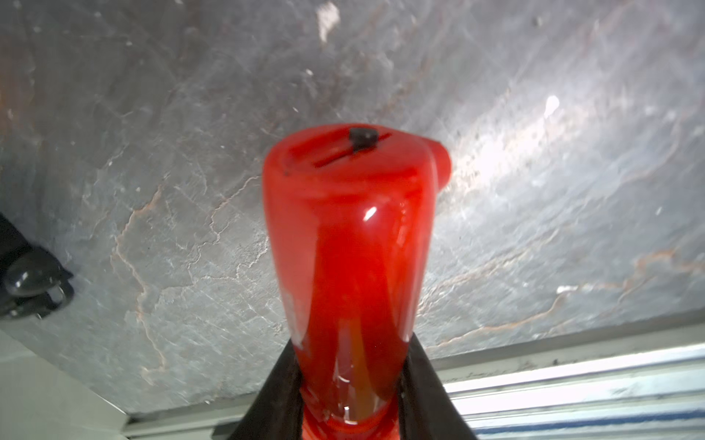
Could you estimate how far the tabletop near <152, 190> is from the camera (inches)?
Answer:
5.7in
When you look at this picture and think about how far things are from the camera, which would you say is nearer, the surface at <188, 118> or the surface at <227, 319>?
Answer:
The surface at <188, 118>
How far back is the surface at <267, 323> relative to the surface at <60, 29>, as seen by the camera (inches)?
Answer:
2.9in
Give me the range from the camera to the surface at <481, 45>. (Unit: inches)
Answer:
3.4in
Give me the range from the camera to the surface at <124, 24>. (Unit: inches)
Answer:
4.1in
Please tell me the depth of the surface at <542, 257> as seen from the camera. (Unit: inches)
Answer:
4.8in
What distance is there between the surface at <481, 45> and the surface at <124, 24> (inches)?
Answer:
5.7in
